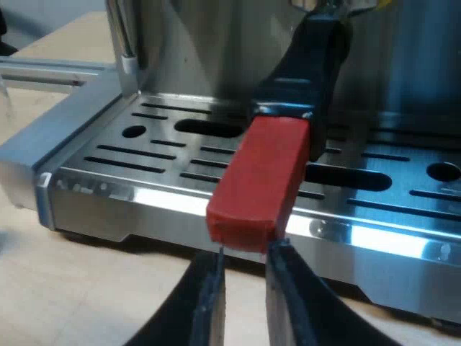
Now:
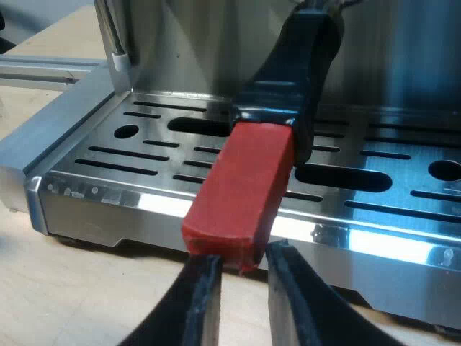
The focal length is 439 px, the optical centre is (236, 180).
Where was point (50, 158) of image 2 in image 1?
[59, 155]
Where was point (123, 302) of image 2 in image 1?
[127, 296]
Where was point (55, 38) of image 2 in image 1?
[60, 42]
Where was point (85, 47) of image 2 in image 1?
[90, 52]
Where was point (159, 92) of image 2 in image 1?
[166, 95]
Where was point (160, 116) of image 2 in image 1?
[167, 117]
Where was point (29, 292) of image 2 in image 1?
[34, 285]
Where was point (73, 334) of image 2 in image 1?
[78, 325]
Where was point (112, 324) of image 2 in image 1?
[116, 317]
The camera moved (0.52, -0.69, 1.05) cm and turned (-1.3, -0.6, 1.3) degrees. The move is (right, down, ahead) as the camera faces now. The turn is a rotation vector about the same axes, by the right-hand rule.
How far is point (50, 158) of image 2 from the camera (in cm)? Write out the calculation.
Same point in image 1: (59, 155)
Lens distortion: small
With the camera's turn undone = (59, 155) rotated by (1.3, 0.6, -1.3) degrees = (63, 149)
Disparity in x = 63 − 50 = 13 px
Pixels from centre = 63 − 236 = -173 px
Depth = (focal length × move right − pixels from centre × move ahead) ÷ disparity = (439 × 0.52 − (-173) × 1.05) ÷ 13 = (228.28 − (-181.65)) ÷ 13 = 409.93 ÷ 13 = 31.5 cm
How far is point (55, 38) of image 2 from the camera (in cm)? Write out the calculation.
Same point in image 1: (60, 42)
Lens distortion: small
With the camera's turn undone = (60, 42) rotated by (1.3, 0.6, -1.3) degrees = (61, 36)
Disparity in x = 61 − 55 = 6 px, too small to triangulate
Estimated depth ≈ 70.8 cm
